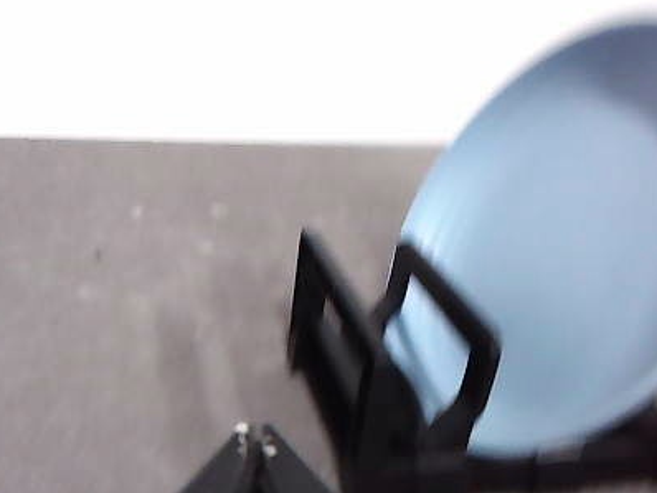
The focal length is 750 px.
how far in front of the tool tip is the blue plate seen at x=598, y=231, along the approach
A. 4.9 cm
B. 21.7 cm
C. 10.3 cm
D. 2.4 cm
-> B
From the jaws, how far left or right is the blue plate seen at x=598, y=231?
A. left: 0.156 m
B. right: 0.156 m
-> B
